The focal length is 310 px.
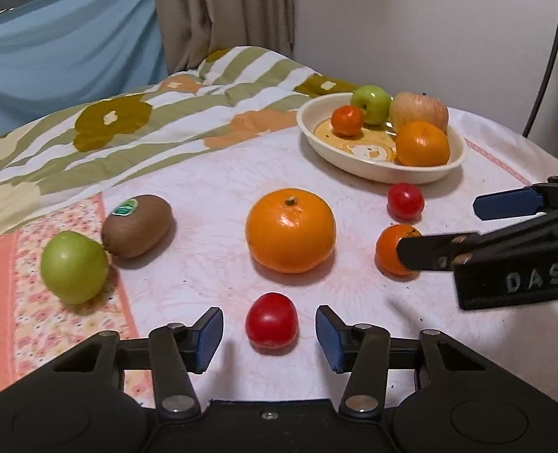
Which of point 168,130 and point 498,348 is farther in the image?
point 168,130

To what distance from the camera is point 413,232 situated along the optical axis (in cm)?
20.0

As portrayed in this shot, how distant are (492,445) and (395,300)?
0.164m

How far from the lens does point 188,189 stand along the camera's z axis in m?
0.290

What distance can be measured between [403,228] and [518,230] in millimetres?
113

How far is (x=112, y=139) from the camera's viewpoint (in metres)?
0.732

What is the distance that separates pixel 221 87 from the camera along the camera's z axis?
2.960 feet

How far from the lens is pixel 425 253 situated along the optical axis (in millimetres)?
138

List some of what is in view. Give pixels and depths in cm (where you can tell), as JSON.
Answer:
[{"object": "cream bowl", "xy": [317, 131]}, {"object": "kiwi", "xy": [137, 225], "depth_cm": 21.1}, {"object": "green apple", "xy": [74, 267], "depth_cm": 17.4}, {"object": "wall", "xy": [422, 16], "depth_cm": 79.3}, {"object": "small red fruit", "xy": [271, 321], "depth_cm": 16.2}]

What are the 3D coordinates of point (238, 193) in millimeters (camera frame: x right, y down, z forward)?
(-37, -30, 283)

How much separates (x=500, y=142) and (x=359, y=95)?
0.221m

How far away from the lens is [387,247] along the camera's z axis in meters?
0.203

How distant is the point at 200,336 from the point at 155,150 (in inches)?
26.56

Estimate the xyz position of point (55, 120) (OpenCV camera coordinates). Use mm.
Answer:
(-728, -361, 791)

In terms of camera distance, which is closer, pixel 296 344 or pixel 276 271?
pixel 296 344

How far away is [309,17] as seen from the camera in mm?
1197

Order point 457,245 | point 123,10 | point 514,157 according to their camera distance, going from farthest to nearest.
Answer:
point 123,10 → point 514,157 → point 457,245

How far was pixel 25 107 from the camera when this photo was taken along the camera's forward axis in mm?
951
